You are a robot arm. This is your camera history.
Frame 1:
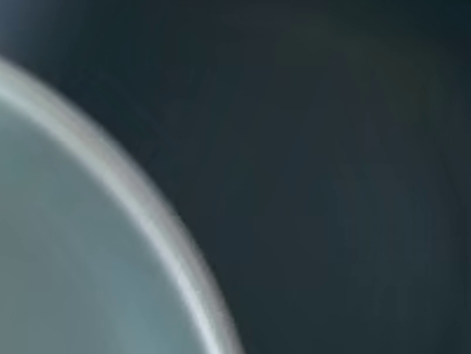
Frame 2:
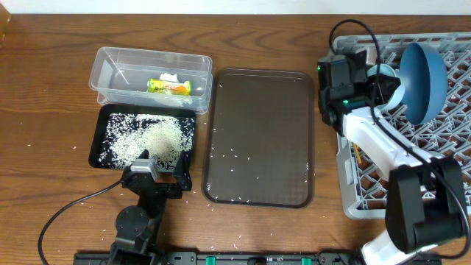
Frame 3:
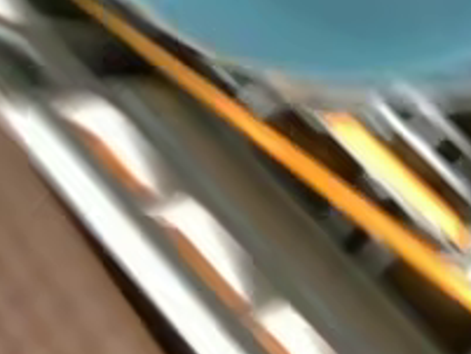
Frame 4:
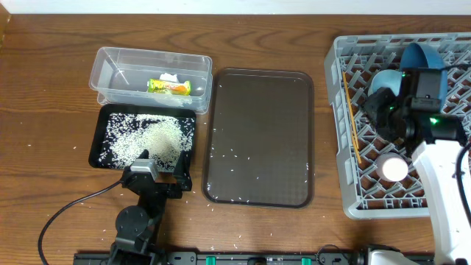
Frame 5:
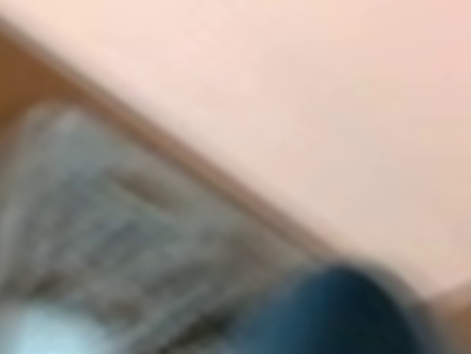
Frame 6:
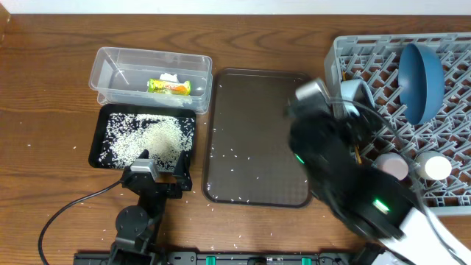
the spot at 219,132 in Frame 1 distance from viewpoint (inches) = 7
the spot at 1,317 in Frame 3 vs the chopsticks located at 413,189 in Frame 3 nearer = chopsticks located at 413,189 in Frame 3
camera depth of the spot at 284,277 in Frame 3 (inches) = 8
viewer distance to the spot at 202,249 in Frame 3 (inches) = 8
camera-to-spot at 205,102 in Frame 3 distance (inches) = 10
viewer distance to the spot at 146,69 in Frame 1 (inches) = 7
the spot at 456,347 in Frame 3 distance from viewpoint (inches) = 10
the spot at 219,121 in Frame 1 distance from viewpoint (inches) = 7
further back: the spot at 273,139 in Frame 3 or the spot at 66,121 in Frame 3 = spot at 273,139 in Frame 3
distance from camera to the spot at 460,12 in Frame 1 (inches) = 5
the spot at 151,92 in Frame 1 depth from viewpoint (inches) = 7
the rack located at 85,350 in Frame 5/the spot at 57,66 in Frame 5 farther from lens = spot at 57,66 in Frame 5
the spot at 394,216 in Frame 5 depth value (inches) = 31
